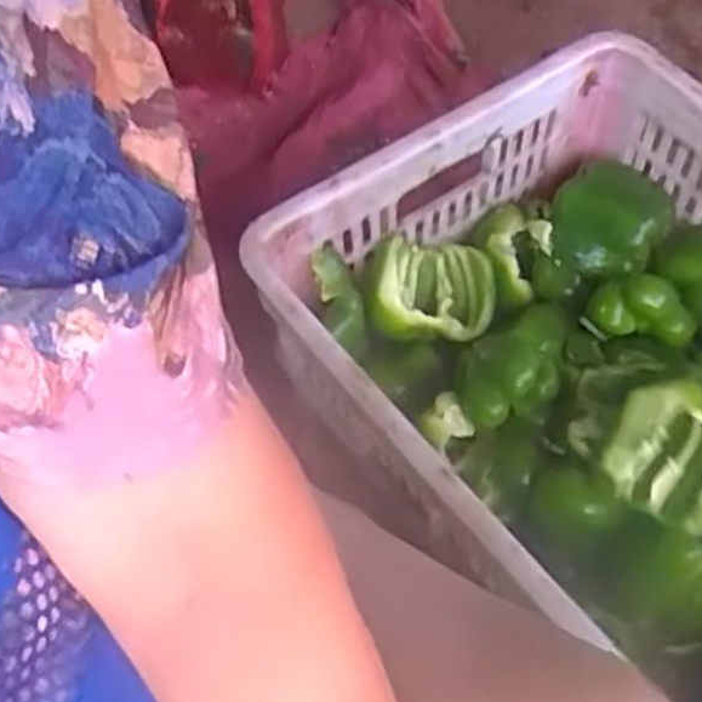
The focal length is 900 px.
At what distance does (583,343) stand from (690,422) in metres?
0.18

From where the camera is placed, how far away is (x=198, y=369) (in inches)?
9.66

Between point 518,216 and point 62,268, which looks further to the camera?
point 518,216

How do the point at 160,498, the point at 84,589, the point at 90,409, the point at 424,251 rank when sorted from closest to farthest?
the point at 90,409 < the point at 160,498 < the point at 84,589 < the point at 424,251

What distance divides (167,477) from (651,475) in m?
0.36

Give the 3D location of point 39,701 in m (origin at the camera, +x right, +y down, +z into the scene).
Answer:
(-0.093, 0.106, 0.274)

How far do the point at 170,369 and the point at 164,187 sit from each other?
4.6cm

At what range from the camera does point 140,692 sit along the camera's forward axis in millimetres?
321

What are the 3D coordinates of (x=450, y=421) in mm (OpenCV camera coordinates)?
(69, 49, 615)

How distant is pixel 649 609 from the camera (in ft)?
1.78

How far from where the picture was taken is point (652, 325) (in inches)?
25.51

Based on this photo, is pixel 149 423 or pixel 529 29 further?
pixel 529 29

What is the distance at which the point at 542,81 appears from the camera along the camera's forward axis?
663mm

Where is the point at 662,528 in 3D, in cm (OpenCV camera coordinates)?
(18.6, 10.6, 51.8)

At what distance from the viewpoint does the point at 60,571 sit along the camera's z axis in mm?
276

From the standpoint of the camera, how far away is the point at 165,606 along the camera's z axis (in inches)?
10.69

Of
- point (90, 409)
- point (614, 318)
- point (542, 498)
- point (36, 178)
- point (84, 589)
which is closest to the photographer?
point (36, 178)

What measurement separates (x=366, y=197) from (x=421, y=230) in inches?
3.64

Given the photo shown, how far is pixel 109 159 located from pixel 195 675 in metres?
0.15

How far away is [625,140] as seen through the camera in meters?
0.72

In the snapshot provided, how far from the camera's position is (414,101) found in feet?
3.52

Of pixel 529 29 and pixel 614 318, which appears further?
pixel 529 29

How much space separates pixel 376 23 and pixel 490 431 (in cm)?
69.1
